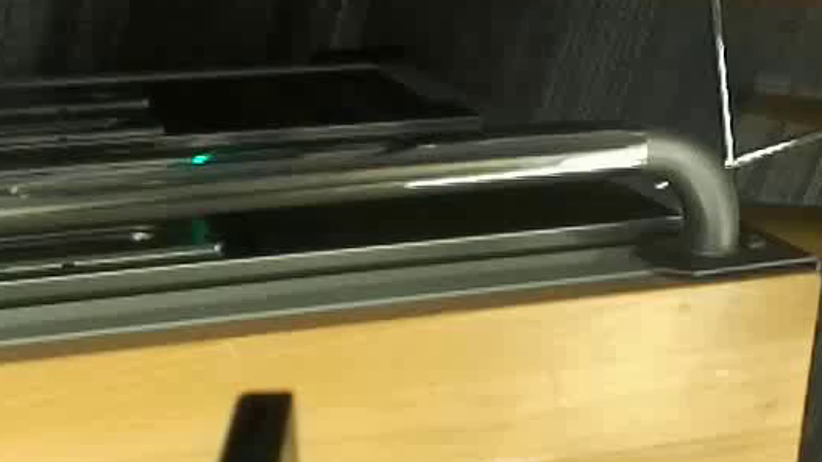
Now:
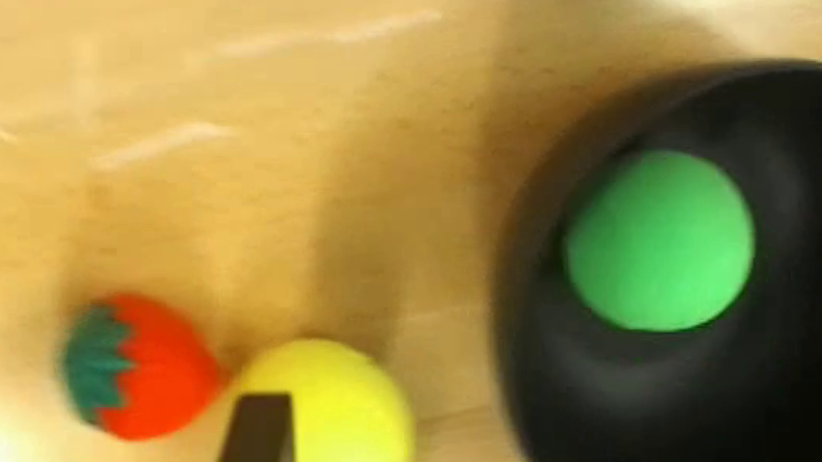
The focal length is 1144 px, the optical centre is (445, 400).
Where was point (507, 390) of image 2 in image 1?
out of view
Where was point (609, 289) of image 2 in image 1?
out of view
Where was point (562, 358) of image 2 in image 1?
out of view
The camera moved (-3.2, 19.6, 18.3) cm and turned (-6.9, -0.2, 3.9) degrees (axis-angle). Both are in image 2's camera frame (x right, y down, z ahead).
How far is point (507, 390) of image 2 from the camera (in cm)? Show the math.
Same point in image 1: out of view, so can't triangulate
Depth ≈ 35.9 cm
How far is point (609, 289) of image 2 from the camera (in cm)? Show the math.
Same point in image 1: out of view, so can't triangulate
Depth ≈ 36.6 cm
